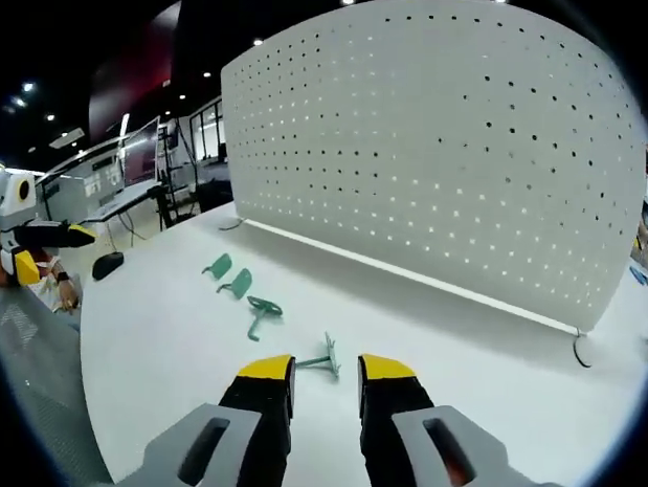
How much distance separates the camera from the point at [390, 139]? 9 inches
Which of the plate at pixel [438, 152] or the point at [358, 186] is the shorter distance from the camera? The plate at pixel [438, 152]
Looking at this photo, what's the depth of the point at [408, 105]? 7 inches
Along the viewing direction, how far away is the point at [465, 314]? 8 inches
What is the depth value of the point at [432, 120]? 7 inches
